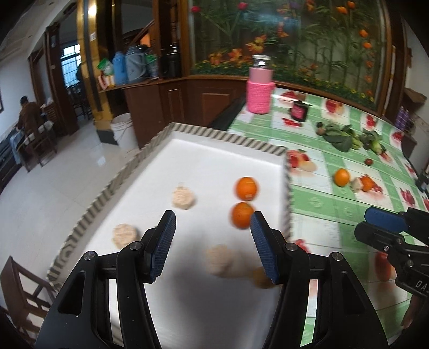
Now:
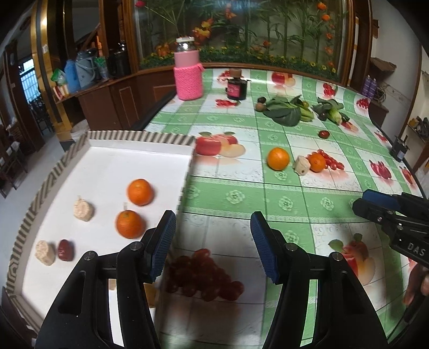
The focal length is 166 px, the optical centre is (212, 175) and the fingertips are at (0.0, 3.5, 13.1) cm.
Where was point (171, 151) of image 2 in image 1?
[261, 157]
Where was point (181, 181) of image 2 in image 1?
[277, 184]
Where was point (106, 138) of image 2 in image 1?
[196, 134]
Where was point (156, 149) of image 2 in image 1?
[249, 153]
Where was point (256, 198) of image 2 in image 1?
[329, 205]
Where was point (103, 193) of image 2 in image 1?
[201, 185]
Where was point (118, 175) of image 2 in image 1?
[214, 171]
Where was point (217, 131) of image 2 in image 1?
[291, 147]
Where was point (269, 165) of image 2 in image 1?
[336, 182]
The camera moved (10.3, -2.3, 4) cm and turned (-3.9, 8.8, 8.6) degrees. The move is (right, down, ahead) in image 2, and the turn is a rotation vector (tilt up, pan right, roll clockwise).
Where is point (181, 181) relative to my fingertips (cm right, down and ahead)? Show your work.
Match in image 1: (277, 184)
Lens distortion: small
With the camera's turn undone = (277, 184) rotated by (3.9, -8.8, -8.6) degrees = (249, 165)
Disparity in x = 249 - 181 = 68 px
Pixels from centre = 249 - 212 = 37 px
Depth = (focal length * move right - pixels from centre * move ahead) / disparity = (166 * 10.3 - 37 * 4) / 68 = (1709.8 - 148) / 68 = 1561.8 / 68 = 23.0 cm
Right of the camera = (x - centre x) * depth / focal length = (181 - 212) * 23.0 / 166 = -4.3 cm
Down from the camera = (y - centre y) * depth / focal length = (181 - 175) * 23.0 / 166 = 0.8 cm
From the fingertips = (right, down, depth) - fingertips = (-4.3, 0.8, 23.0) - (0.0, 3.5, 13.1) = (-4.3, -2.7, 9.9) cm
Between the fingers? no
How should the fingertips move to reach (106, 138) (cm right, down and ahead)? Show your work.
Match in image 1: (196, 134)
Lens distortion: too large to triangulate
Depth by eye ≈ 24.8 cm
Right of the camera ≈ -19.1 cm
Down from the camera ≈ -6.7 cm
From the fingertips = (right, down, depth) - fingertips = (-19.1, -6.7, 24.8) - (0.0, 3.5, 13.1) = (-19.1, -10.2, 11.7) cm
Between the fingers? no
